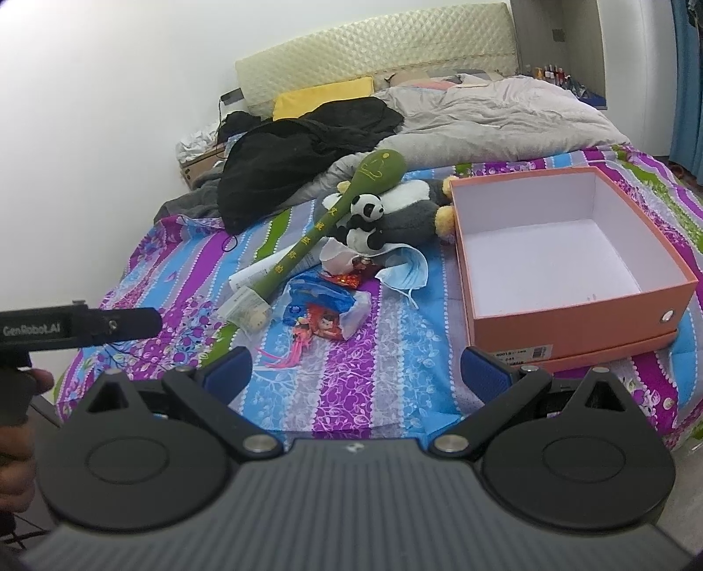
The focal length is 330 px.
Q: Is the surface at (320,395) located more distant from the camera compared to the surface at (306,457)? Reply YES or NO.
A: YES
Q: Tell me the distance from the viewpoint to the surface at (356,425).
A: 37 cm
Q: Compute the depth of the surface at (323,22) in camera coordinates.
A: 162 cm
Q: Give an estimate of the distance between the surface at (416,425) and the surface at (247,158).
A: 83 cm
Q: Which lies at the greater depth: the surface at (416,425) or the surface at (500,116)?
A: The surface at (500,116)
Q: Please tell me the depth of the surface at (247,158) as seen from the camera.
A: 87 cm
